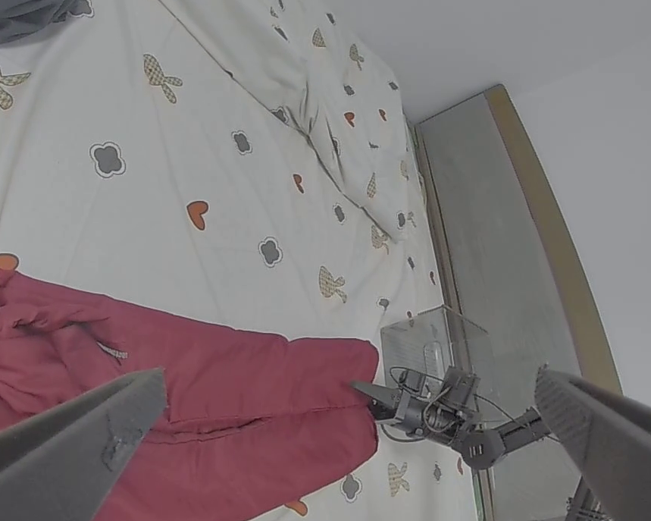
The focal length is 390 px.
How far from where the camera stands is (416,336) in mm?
800

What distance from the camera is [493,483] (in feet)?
3.233

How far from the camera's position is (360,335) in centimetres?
76.5

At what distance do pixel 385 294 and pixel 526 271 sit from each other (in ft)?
1.717

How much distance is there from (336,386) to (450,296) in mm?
764

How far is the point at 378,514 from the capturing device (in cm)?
63.8

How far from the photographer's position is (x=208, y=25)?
2.006 feet

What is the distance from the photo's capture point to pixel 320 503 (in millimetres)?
545

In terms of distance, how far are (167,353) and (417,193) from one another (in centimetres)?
110.5

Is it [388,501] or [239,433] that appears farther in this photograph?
[388,501]

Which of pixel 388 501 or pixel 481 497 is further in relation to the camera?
pixel 481 497

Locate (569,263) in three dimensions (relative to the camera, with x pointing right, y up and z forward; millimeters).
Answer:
(748, -33, 1097)

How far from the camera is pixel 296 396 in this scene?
1.732ft

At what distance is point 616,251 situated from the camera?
3.581ft

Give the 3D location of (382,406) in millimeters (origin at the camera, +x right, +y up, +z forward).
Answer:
(90, -239, 634)

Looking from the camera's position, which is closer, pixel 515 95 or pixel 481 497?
pixel 481 497

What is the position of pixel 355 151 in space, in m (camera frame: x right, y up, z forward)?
(0.066, 0.245, 0.863)

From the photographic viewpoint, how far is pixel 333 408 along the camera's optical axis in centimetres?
57.0

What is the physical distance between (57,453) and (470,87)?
1.657 meters

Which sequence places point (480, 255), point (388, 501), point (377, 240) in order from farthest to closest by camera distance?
point (480, 255) > point (377, 240) > point (388, 501)

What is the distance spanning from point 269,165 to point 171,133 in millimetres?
211

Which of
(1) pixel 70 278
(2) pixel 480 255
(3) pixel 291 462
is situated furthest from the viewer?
(2) pixel 480 255

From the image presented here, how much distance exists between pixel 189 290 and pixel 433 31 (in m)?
1.190
